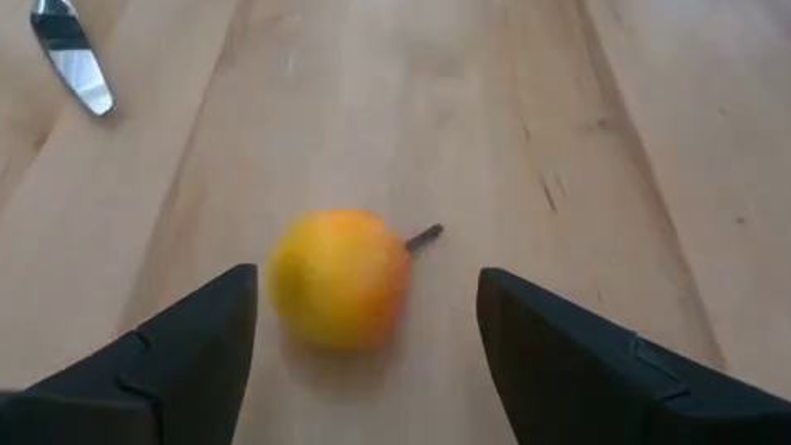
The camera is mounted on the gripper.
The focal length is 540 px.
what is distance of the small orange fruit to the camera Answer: 0.115 m.
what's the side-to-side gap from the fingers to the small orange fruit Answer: 0.008 m to the left.
